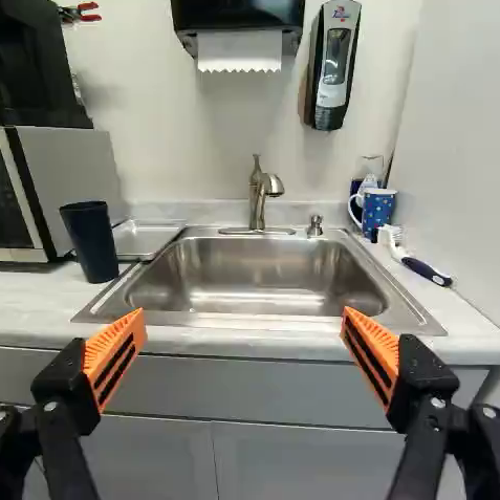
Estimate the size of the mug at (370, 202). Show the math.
Real size: about 11.8 cm
Edges: (361, 192), (388, 222)
Size in pixels = sqrt((388 - 361)^2 + (222 - 192)^2) = 40 px
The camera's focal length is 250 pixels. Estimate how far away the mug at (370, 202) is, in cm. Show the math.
Depth = focal length * real size / size in pixels = 250 * 11.8 / 40 = 73.8 cm
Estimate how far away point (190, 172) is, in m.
0.898
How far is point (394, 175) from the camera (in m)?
0.766
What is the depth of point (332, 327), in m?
0.414
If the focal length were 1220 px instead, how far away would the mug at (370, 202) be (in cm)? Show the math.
Depth = focal length * real size / size in pixels = 1220 * 11.8 / 40 = 359.9 cm
